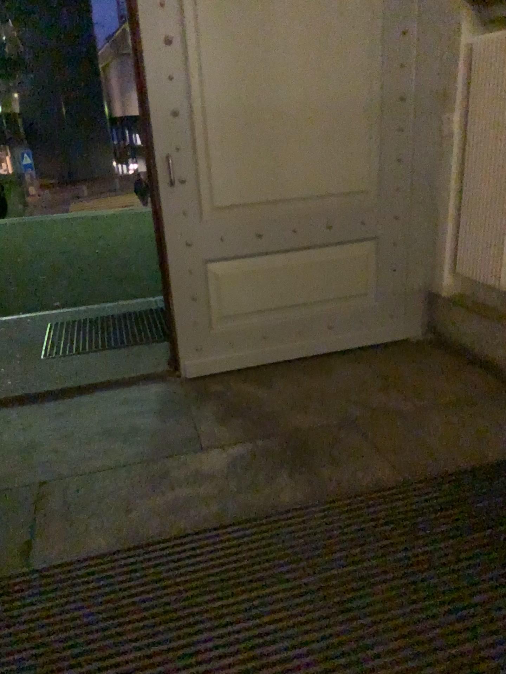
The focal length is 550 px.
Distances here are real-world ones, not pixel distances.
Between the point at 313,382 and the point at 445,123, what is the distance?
60.8 inches

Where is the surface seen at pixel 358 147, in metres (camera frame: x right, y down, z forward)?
(0.56, -0.96, 2.92)

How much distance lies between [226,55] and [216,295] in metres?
1.17

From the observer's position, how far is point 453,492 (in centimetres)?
206

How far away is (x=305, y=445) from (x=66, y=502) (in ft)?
3.28

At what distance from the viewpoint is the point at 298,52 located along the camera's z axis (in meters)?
2.69

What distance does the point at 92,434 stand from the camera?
8.47 ft

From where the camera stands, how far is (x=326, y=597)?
65.4 inches

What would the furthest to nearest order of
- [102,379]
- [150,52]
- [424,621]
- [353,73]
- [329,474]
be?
[102,379], [353,73], [150,52], [329,474], [424,621]

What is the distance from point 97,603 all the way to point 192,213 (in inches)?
71.5

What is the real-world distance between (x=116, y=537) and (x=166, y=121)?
1859mm

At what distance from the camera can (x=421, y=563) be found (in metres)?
1.76

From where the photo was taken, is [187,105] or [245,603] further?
[187,105]

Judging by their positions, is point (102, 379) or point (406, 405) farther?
point (102, 379)

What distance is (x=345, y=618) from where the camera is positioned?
1.59 meters

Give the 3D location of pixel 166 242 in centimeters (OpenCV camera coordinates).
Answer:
(-44, -44, 282)

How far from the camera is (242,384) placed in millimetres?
2969

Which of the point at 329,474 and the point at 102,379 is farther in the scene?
the point at 102,379

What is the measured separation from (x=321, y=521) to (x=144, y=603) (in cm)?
65

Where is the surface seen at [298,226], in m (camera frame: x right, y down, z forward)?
(0.25, -0.56, 2.98)

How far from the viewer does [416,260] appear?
3211 millimetres

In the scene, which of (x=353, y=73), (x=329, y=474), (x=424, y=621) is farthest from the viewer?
(x=353, y=73)

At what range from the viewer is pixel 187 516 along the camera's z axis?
2016 mm
